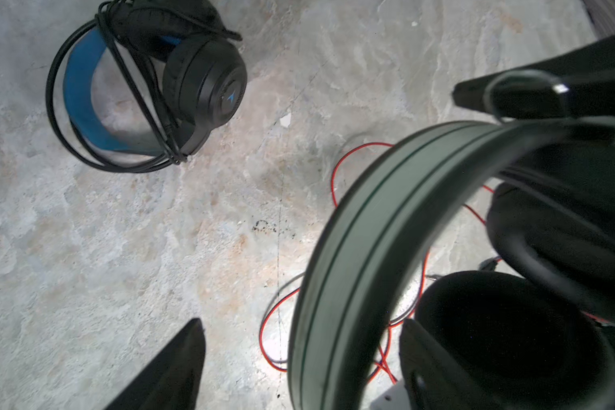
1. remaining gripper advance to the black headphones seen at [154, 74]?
0.295 metres along the approach axis.
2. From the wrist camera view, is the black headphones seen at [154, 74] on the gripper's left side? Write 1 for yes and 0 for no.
1
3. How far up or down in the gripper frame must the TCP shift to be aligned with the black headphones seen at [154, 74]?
Roughly 0.043 metres up.
